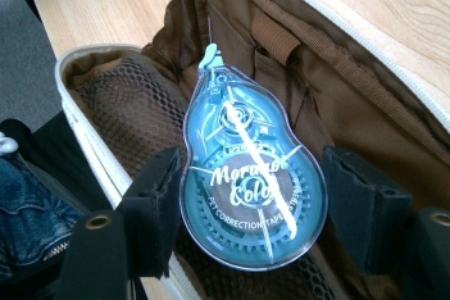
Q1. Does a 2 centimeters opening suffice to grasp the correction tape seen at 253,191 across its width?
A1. Nope.

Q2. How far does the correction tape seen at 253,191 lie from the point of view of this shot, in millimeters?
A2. Roughly 80 millimeters.

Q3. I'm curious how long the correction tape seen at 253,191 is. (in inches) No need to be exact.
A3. Roughly 2 inches.

